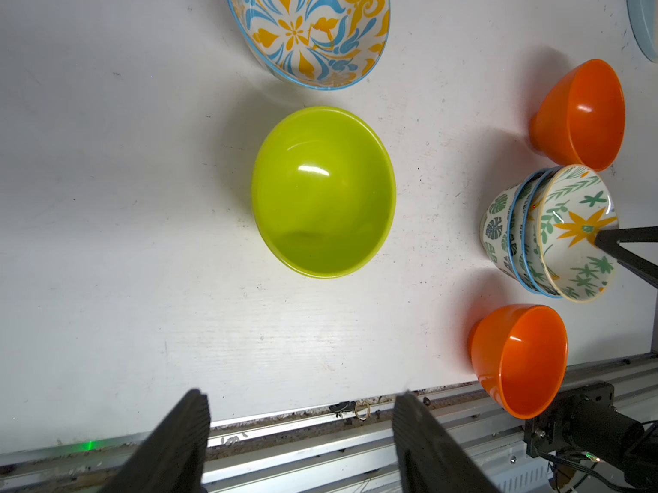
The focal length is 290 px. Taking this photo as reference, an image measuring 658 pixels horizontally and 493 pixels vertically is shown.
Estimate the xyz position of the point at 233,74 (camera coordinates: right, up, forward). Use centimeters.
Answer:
(-7.6, 12.8, 22.0)

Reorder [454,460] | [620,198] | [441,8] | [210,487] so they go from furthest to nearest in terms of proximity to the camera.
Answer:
[620,198] → [441,8] → [210,487] → [454,460]

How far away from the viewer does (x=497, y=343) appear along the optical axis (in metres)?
0.306

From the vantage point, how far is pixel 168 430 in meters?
0.072

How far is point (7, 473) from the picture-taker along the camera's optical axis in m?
0.179

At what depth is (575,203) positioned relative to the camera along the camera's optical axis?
320 millimetres

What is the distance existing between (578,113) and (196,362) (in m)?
0.495

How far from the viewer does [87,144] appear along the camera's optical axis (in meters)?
0.181

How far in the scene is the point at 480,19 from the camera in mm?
329

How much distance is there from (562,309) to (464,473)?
47.2 cm

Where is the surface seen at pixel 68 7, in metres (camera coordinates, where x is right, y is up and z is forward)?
(-0.171, 0.147, 0.172)

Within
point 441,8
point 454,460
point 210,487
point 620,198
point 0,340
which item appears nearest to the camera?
point 454,460

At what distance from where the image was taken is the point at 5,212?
165 millimetres

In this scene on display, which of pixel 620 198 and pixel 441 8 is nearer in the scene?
pixel 441 8

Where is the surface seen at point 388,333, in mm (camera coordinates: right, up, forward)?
(60, -84, 305)

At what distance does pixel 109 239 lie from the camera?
191 millimetres

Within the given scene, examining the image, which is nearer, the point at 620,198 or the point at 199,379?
the point at 199,379

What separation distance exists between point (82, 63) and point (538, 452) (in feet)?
2.031

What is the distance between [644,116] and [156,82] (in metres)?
0.691

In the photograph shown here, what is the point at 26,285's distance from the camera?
0.565ft

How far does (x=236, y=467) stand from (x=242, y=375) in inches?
2.99

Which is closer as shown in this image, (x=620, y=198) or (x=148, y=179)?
(x=148, y=179)

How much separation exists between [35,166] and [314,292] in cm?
21.8
